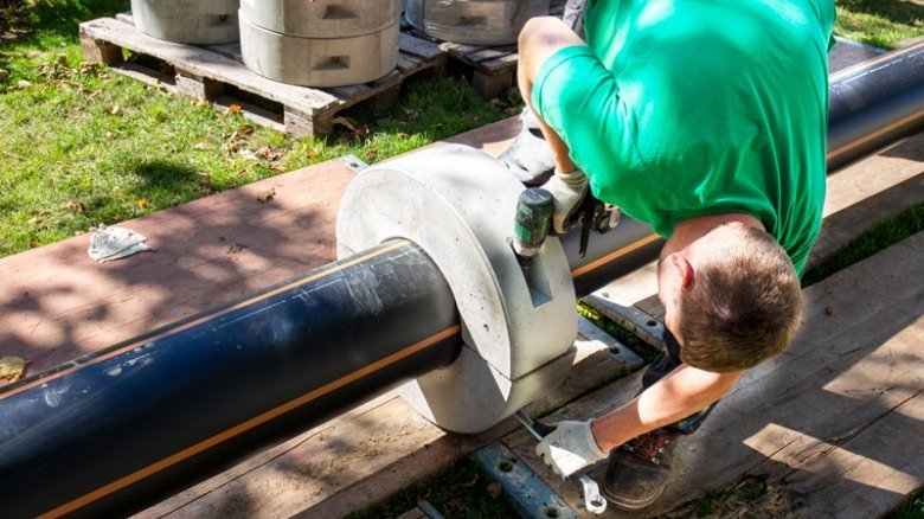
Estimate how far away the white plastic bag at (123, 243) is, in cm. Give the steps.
Edge pixels: (87, 250), (147, 238)
Actual size ~ 21.9 cm
Size in pixels = sqrt((147 - 87)**2 + (250 - 238)**2) = 61 px
Focal length ~ 910 px
Distance from the camera = focal length * actual size / size in pixels = 910 * 21.9 / 61 = 326.7 cm
